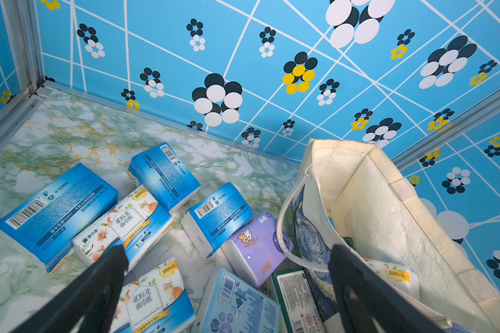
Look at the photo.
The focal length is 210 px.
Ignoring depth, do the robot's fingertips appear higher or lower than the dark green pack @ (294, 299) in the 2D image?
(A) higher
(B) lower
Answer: A
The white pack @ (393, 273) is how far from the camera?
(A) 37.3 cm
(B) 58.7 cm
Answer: A
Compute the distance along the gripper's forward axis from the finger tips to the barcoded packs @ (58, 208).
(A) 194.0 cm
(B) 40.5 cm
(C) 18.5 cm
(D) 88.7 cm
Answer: C
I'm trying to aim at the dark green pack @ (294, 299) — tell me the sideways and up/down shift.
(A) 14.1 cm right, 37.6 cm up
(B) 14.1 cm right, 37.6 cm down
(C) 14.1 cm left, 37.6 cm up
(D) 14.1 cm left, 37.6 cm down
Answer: B
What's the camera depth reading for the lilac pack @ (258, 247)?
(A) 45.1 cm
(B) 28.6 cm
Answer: A
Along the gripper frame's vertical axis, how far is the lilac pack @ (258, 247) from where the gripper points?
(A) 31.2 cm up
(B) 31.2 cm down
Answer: B
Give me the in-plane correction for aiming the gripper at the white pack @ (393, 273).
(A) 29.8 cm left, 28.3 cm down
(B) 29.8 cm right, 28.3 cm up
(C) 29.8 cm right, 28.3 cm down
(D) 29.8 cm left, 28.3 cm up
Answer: C
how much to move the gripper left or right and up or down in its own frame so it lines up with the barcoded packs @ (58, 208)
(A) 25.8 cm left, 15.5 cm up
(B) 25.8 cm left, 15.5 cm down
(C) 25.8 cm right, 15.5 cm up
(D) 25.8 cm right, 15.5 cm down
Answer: B
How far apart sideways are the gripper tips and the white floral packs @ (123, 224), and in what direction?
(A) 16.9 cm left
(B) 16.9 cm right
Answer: A
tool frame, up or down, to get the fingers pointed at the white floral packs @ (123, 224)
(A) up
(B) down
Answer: B
